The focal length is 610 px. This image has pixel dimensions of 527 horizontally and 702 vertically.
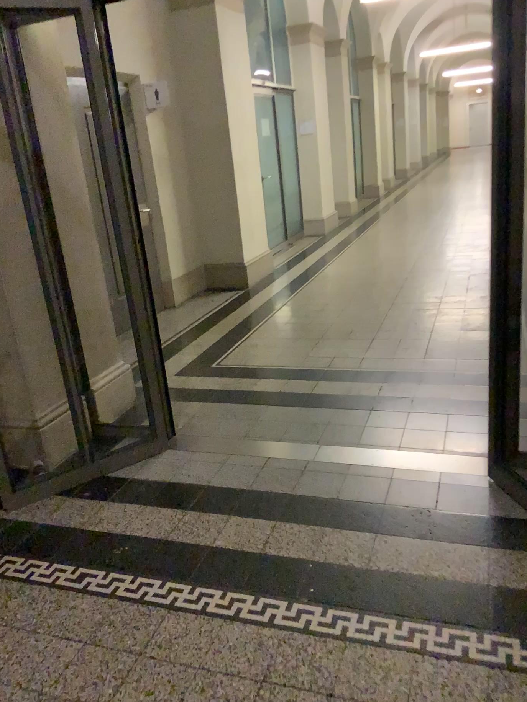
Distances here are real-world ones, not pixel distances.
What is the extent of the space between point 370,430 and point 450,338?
4.53ft

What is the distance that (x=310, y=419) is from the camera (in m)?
3.36

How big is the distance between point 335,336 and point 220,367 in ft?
3.08

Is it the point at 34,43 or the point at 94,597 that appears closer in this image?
the point at 94,597

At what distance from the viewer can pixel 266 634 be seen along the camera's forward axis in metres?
1.93

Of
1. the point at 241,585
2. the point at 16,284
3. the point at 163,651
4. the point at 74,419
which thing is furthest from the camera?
the point at 74,419

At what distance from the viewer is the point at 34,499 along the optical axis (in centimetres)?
277

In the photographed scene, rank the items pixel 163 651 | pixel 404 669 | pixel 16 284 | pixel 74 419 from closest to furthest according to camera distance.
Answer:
pixel 404 669, pixel 163 651, pixel 16 284, pixel 74 419

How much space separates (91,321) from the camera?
3495 millimetres

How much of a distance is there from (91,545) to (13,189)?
5.35ft

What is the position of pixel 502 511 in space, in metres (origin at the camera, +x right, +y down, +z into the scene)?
(0.92, 0.62, 2.39)

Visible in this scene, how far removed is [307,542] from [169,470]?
90 centimetres

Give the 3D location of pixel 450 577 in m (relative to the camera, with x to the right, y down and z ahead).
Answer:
(0.63, 0.76, 2.08)

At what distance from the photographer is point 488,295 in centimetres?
237

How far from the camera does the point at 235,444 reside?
10.4 feet

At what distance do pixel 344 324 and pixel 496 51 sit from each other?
111 inches

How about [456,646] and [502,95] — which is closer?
[456,646]

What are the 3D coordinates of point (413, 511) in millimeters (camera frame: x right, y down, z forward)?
(594, 635, 2445)

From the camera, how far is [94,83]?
261cm

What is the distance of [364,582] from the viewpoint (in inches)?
82.6

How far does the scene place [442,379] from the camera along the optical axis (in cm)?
362

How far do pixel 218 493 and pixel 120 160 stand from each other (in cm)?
156

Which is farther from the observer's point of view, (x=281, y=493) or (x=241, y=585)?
(x=281, y=493)
